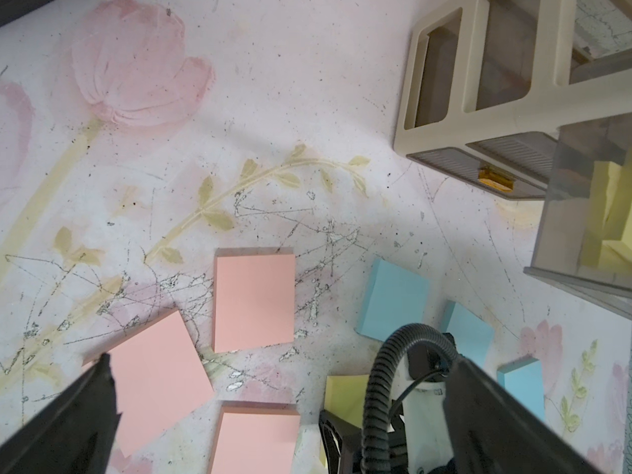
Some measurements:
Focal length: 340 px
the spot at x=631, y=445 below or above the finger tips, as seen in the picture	Below.
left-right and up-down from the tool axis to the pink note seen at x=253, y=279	Left by 2.6 centimeters; down by 12.0 centimeters.
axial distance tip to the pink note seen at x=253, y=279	17.8 centimeters.
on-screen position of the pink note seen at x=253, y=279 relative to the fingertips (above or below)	Above.
